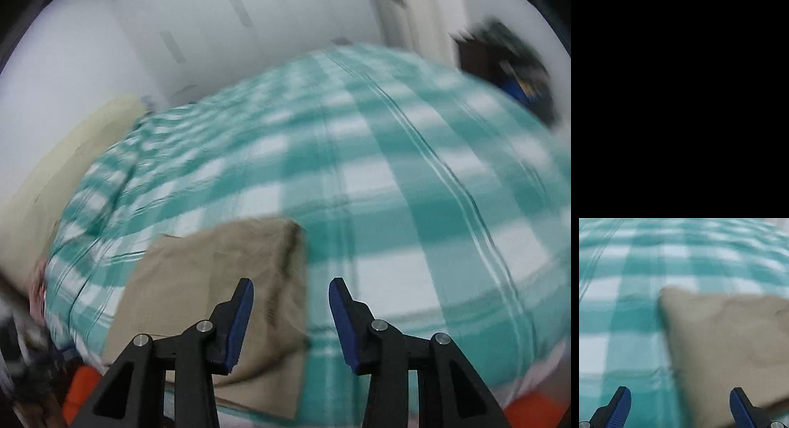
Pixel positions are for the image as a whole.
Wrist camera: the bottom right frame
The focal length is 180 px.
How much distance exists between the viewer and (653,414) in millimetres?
182

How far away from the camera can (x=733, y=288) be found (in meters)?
0.412

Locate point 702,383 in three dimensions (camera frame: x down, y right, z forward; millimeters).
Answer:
(70, 22, 201)

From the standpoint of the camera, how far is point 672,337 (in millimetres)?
268

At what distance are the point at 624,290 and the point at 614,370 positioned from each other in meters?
0.194

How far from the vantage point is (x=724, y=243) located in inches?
23.76

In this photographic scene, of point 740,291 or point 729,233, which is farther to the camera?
point 729,233

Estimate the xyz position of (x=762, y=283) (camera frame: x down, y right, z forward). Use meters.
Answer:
(-0.112, 0.214, 0.459)

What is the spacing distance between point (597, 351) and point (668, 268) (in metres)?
0.275

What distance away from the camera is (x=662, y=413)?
18.5 cm

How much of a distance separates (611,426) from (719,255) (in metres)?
0.541

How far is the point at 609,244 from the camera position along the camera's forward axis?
1.644 feet

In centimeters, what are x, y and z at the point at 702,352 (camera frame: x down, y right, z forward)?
(3.7, 2.3, 23.1)

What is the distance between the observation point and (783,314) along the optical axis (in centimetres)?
31.2

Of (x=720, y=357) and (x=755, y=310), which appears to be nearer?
(x=720, y=357)

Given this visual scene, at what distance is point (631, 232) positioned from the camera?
0.590 m

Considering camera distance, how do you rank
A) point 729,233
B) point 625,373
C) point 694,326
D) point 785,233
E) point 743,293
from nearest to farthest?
point 625,373, point 694,326, point 743,293, point 729,233, point 785,233

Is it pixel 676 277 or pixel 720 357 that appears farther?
pixel 676 277

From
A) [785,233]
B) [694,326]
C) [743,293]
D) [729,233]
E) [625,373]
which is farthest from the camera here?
[785,233]

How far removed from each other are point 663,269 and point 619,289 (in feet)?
0.410

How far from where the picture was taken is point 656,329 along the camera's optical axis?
294 mm

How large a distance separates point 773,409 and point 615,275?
40.8cm

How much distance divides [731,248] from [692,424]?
572 mm
